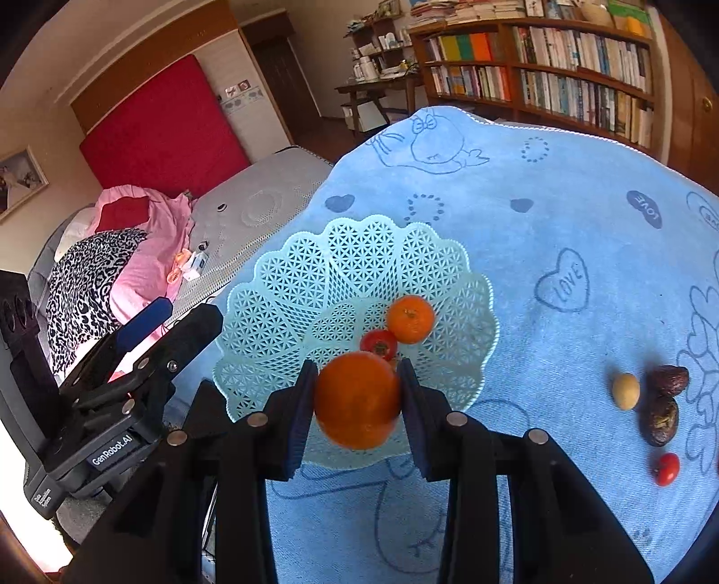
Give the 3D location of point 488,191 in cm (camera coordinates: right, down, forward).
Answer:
(17.3, -13.8, 31.6)

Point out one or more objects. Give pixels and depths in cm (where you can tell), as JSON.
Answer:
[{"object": "blue towel", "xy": [561, 189], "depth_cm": 27.6}, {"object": "pale green lattice basket", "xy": [341, 269], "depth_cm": 27.4}, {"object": "red tomato", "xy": [380, 343], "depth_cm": 20.4}, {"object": "yellow fruit", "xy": [625, 391]}]

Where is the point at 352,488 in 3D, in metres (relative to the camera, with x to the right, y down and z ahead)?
(-0.003, 0.135, 0.161)

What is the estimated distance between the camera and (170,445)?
2.29 inches

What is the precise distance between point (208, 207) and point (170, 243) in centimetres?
58.7

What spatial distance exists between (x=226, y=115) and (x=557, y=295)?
12.317ft

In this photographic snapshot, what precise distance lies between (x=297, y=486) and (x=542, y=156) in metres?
0.528

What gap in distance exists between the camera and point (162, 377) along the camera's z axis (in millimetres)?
94

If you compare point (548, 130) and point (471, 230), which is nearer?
point (471, 230)

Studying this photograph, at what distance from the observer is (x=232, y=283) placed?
293mm

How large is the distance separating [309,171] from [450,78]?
118.9cm

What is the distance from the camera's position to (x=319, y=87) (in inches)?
151.20

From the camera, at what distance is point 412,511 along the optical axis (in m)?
0.138

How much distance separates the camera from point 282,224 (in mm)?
1164

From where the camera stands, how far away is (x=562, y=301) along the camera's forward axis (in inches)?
7.75

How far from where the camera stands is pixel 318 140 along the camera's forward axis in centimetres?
343.5

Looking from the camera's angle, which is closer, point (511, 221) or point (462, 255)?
point (462, 255)

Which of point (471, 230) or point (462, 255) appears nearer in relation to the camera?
point (462, 255)
